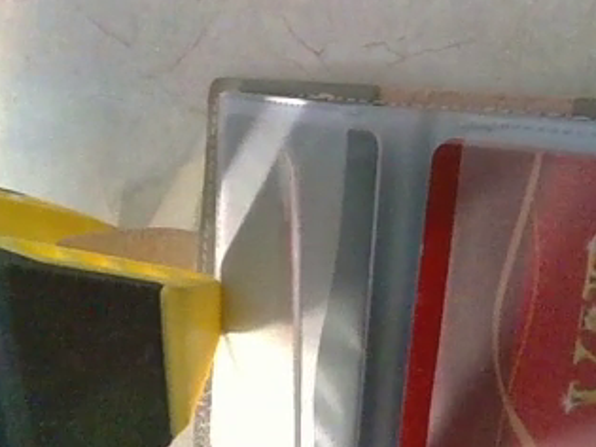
1. Looking at this photo, what's the depth of the red card? Reply in plain English.
I'd estimate 4.4 in.
